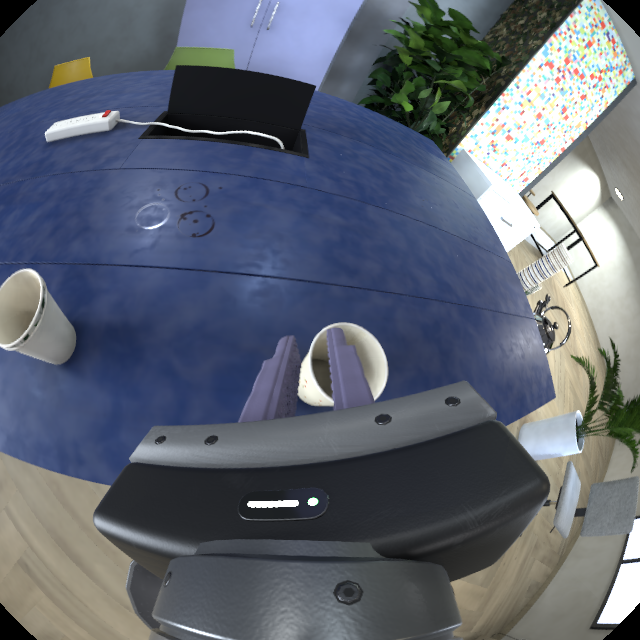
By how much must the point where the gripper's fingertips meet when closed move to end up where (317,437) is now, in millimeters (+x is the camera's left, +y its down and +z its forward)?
(-4, 11, -122)

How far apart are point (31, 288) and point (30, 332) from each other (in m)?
0.067

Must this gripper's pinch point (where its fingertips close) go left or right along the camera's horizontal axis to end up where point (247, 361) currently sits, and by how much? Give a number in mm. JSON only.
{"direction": "left", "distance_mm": 75}

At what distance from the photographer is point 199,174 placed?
1.178 ft

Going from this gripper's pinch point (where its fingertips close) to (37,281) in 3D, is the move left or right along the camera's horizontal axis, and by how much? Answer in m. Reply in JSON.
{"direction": "left", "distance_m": 0.262}

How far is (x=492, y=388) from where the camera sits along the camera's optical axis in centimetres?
40.3

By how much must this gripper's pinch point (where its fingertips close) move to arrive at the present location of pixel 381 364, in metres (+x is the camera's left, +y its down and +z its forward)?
(-0.062, 0.022, 0.049)

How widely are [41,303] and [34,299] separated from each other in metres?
0.070

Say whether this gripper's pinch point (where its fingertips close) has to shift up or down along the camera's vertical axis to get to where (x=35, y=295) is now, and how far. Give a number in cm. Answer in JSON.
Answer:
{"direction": "up", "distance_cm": 4.5}

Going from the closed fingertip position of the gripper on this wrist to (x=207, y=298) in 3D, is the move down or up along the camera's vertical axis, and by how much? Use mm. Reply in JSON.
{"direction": "up", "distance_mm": 45}

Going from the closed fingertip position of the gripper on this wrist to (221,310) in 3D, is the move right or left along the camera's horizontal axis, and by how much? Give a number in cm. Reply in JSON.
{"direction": "left", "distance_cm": 11.0}

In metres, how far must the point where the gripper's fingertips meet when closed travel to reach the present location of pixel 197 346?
0.147

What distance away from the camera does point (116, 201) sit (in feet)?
0.923

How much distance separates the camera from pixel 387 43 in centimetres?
112.6

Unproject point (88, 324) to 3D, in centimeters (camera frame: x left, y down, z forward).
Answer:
(26.6, 0.5, 21.1)

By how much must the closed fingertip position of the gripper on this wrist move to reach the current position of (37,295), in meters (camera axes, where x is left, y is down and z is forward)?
(0.286, -0.045, -0.037)

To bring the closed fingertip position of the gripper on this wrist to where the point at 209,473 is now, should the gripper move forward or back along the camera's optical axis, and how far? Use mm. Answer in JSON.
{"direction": "back", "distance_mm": 132}

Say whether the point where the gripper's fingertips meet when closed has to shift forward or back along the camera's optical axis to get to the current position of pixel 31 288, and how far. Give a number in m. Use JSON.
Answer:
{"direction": "back", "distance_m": 0.048}

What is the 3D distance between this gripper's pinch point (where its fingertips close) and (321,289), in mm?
174
